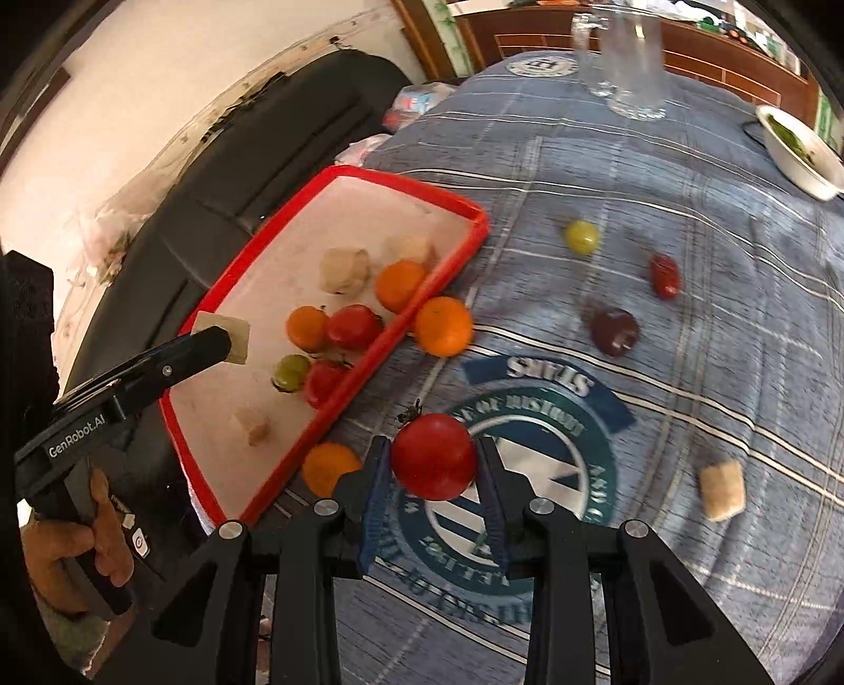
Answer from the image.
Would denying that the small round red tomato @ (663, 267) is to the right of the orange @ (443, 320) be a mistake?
yes

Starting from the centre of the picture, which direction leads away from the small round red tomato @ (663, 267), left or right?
left

